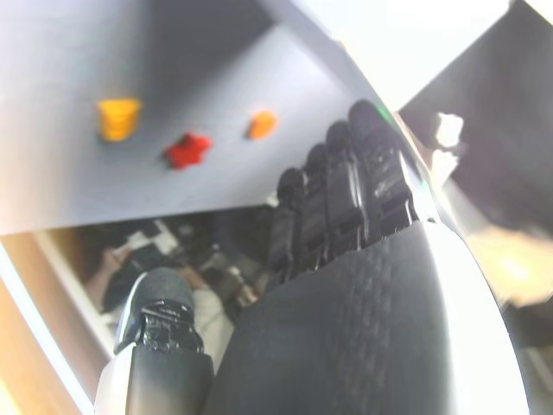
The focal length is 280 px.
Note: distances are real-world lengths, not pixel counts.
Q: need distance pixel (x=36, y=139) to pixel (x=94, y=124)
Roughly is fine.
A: It's about 5cm.
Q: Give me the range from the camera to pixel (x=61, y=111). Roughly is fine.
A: Close to 24cm.
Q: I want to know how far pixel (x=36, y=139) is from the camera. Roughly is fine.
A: 25cm from the camera.
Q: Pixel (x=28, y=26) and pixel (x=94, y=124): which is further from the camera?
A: Pixel (x=94, y=124) sits farther back.
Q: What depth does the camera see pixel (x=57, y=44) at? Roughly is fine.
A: Close to 20cm.
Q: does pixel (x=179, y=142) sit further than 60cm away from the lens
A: No.
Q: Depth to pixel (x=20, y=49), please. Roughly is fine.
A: It's about 18cm away.
